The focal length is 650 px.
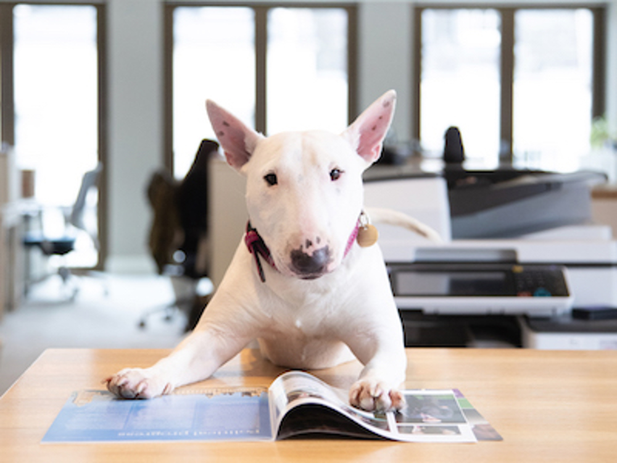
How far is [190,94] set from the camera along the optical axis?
712 centimetres

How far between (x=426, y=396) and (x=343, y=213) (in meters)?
0.26

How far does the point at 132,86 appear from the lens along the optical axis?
6840 mm

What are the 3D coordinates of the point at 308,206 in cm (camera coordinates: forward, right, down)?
(78, 0, -3)

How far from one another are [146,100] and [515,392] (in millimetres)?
6526

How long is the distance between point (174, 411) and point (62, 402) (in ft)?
0.51

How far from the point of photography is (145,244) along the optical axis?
22.8 feet

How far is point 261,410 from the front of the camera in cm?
79

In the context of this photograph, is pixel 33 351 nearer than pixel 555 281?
No

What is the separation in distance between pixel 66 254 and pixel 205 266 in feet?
6.30

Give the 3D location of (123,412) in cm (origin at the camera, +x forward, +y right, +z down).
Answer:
(77, -22, 21)

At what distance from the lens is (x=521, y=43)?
23.6 ft

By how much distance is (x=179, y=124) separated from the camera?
7.12 meters

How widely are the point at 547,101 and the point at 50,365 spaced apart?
7202 mm

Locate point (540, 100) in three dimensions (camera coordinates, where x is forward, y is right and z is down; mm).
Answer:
(7281, 2599, -1460)

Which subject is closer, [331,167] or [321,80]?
[331,167]

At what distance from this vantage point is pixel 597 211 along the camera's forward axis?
2.63 meters

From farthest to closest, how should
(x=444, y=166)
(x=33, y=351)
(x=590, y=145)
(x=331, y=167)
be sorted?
(x=590, y=145)
(x=33, y=351)
(x=444, y=166)
(x=331, y=167)

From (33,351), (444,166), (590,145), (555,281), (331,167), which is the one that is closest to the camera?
(331,167)

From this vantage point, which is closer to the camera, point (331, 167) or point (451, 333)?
point (331, 167)

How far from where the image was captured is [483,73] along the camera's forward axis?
725cm

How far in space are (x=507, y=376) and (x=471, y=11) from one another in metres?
6.86

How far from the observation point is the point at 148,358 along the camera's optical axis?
102 cm
